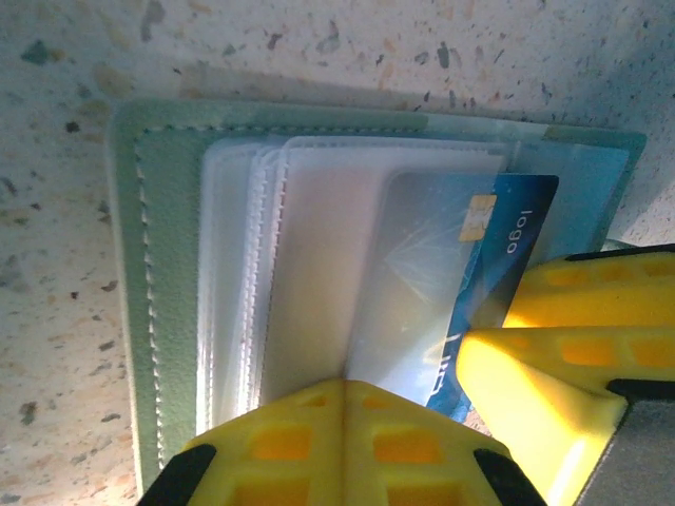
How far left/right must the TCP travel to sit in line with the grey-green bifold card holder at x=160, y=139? That's 1.0 inches left.
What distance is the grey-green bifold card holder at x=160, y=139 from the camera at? That's 2.2 inches.
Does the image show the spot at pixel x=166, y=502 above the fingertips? No.
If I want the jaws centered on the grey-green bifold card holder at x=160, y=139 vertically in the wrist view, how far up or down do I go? Shift 2.4 inches up to line up.
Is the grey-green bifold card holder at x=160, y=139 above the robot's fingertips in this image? Yes.
